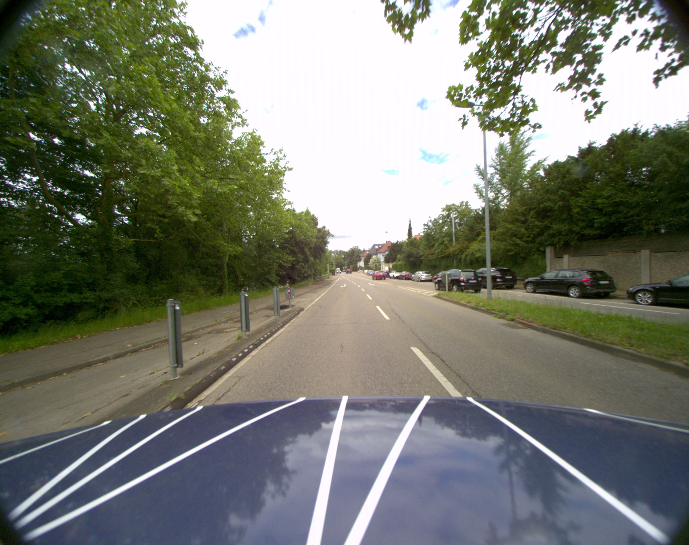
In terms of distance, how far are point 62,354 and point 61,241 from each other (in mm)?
4367

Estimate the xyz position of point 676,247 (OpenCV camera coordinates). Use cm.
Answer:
(1603, -136, 1172)

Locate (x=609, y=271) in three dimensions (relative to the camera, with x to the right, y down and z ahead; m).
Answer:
(15.39, -0.23, 14.11)

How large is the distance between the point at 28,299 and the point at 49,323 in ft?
4.94

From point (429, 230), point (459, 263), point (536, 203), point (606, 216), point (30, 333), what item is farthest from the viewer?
point (429, 230)

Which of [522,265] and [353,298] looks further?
[522,265]

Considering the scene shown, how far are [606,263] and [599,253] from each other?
1046 millimetres

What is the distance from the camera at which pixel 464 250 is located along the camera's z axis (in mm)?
25230

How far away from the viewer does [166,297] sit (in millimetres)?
12632

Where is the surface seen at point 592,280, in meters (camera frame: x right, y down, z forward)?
(12.40, 0.27, 12.16)

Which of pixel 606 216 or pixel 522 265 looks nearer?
pixel 606 216

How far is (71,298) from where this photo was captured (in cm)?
809

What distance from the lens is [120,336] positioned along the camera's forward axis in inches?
280

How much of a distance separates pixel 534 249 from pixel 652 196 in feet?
23.0

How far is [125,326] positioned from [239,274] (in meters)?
12.3

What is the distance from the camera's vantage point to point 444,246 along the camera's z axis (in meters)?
30.1

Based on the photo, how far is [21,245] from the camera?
7.36m

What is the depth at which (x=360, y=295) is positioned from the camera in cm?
1663

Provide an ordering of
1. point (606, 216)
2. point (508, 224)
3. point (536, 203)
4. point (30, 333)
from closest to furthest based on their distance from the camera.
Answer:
point (30, 333)
point (606, 216)
point (536, 203)
point (508, 224)

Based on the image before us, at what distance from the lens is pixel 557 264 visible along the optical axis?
17291 millimetres

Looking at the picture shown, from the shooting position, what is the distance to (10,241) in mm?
6828

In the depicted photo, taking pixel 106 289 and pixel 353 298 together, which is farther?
pixel 353 298

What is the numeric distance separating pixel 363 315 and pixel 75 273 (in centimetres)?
1027
